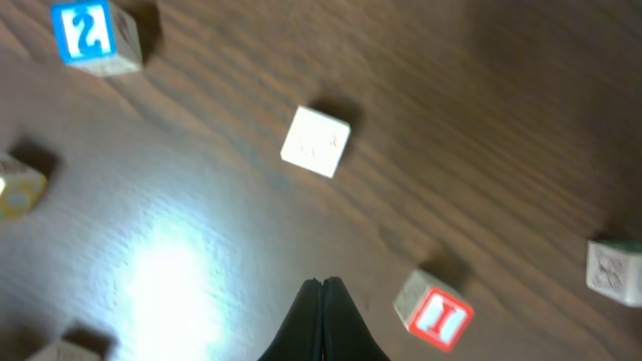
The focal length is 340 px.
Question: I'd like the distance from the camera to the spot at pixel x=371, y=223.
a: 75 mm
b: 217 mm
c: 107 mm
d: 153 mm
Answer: b: 217 mm

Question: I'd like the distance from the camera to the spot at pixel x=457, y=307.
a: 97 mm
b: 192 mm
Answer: b: 192 mm

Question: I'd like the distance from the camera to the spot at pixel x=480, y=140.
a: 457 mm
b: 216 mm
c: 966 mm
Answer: b: 216 mm

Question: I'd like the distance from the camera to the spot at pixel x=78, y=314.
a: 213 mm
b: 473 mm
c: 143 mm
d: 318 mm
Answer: a: 213 mm

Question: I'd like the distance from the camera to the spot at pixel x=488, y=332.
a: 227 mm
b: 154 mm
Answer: a: 227 mm

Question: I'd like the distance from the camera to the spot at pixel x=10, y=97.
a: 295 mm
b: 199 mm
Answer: b: 199 mm

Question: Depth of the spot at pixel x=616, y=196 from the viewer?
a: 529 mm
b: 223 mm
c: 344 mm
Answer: b: 223 mm

